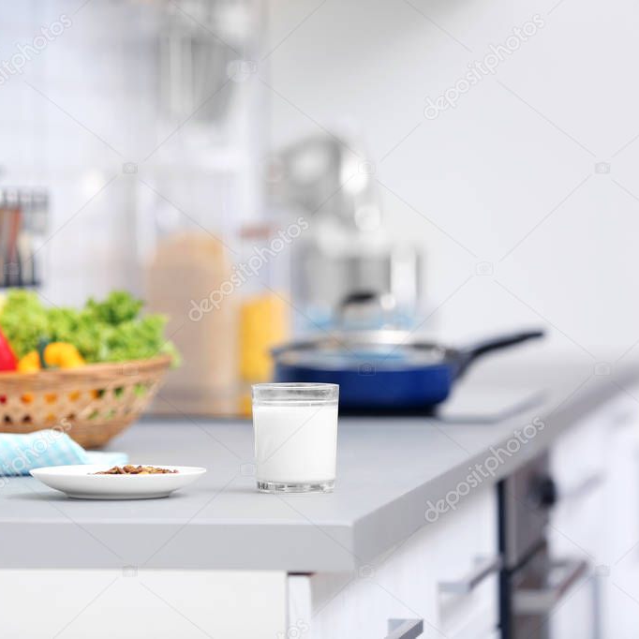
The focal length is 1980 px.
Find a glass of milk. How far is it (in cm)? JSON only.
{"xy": [295, 436], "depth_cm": 173.1}
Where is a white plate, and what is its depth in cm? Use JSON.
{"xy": [116, 482], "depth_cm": 167.8}
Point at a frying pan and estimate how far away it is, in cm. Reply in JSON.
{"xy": [385, 367], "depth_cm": 254.3}
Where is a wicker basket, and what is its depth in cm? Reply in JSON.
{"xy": [70, 399], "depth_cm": 205.9}
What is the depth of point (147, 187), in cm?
347.6
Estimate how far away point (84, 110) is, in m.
3.182
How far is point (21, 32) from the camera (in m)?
2.910
